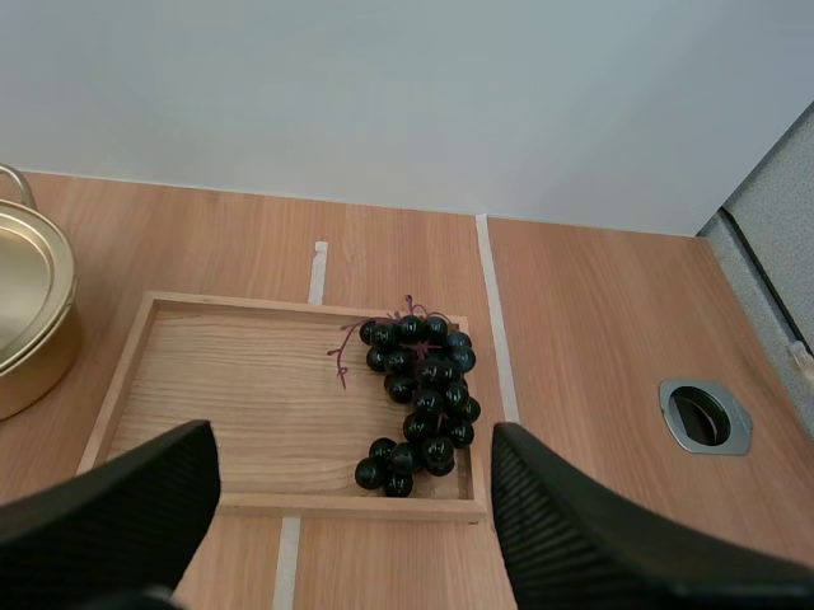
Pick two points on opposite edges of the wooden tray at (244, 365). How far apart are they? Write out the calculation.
Real span ≈ 15.9 cm
Edges: (280, 514), (299, 305)
Apparent span = sqrt((299 - 280)^2 + (514 - 305)^2) = 210 px
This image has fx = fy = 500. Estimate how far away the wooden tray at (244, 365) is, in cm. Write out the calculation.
Distance = focal length * real span / apparent span = 500 * 15.9 / 210 = 37.9 cm
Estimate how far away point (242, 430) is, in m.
0.35
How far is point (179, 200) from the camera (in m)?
0.48
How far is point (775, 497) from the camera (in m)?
0.39
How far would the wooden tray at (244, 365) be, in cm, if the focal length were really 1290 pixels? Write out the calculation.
Distance = focal length * real span / apparent span = 1290 * 15.9 / 210 = 97.7 cm
